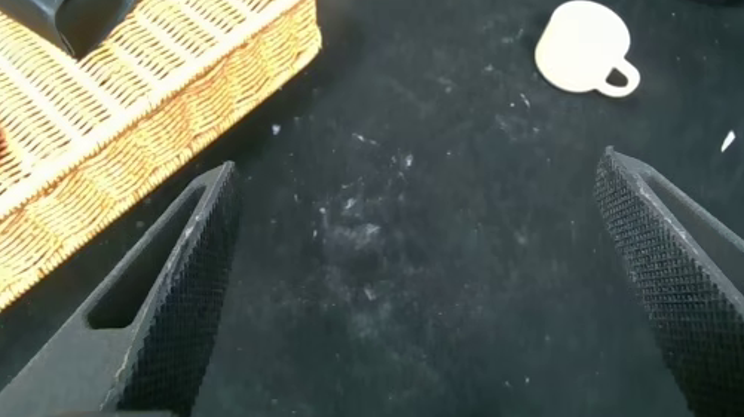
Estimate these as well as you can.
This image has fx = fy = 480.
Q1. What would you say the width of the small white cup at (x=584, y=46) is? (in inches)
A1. Around 2.4 in, I'd say.

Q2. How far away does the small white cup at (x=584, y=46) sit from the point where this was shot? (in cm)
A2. I'd estimate 32.8 cm.

